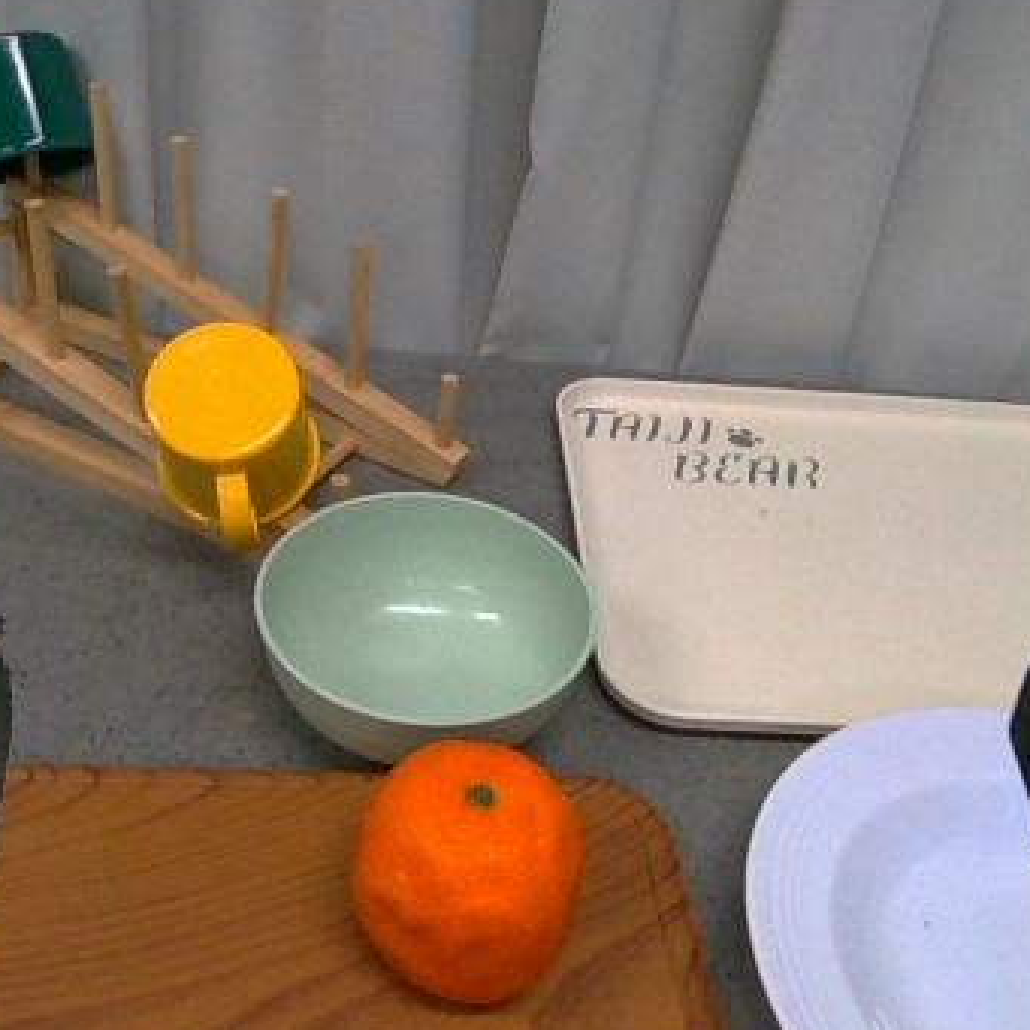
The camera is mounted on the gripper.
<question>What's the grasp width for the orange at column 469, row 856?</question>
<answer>6.7 cm.</answer>
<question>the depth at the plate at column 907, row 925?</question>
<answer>42.1 cm.</answer>
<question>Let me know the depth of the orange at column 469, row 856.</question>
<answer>35.4 cm.</answer>
